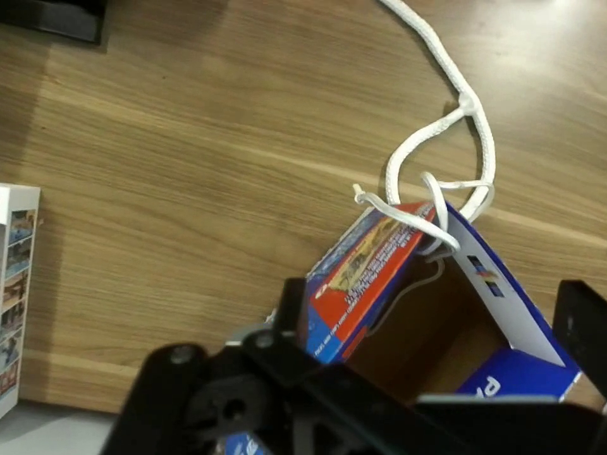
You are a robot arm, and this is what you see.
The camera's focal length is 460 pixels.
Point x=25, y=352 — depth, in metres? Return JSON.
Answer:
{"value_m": 0.53}
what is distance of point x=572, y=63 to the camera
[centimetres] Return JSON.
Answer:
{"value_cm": 53}
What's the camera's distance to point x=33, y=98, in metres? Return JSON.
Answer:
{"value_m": 0.50}
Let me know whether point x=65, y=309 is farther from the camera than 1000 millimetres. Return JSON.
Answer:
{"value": false}
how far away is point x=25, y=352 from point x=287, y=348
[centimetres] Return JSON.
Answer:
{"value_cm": 52}
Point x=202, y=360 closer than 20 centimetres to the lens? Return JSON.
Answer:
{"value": true}
